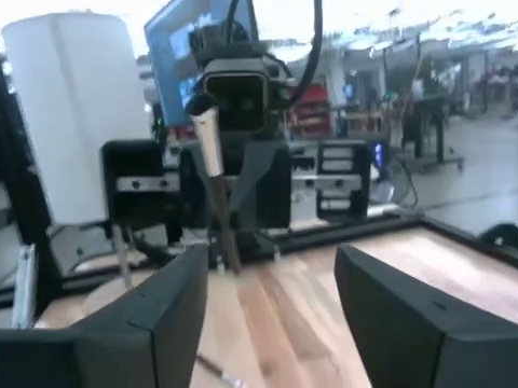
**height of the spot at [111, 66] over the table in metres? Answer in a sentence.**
It's 0.352 m up.

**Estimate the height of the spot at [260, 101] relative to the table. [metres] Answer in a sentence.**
It's 0.285 m up.

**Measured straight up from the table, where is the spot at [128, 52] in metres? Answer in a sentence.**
Its height is 0.369 m.

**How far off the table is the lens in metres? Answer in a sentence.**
It's 0.283 m up.

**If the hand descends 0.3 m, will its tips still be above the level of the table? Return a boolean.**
false

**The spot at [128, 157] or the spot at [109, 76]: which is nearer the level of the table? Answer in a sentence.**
It's the spot at [128, 157].

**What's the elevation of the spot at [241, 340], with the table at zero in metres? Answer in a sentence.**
Its height is 0.000 m.

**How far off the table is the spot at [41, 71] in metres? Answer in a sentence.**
It's 0.353 m up.

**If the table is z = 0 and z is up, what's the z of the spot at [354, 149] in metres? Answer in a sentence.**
It's 0.244 m up.

